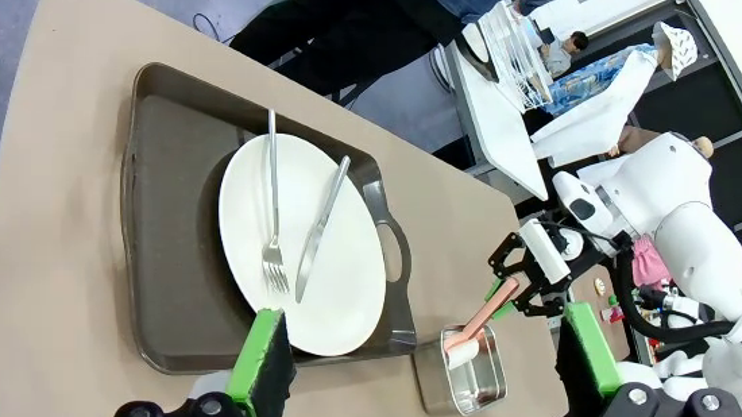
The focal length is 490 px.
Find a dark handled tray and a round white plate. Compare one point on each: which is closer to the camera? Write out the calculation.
Dark handled tray: pixel (193, 316), depth ≈ 38.3 cm
Round white plate: pixel (336, 316), depth ≈ 52.4 cm
Depths: 38.3 < 52.4
Closer to the camera: dark handled tray
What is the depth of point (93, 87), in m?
0.370
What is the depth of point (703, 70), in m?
3.887
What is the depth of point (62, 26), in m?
0.352
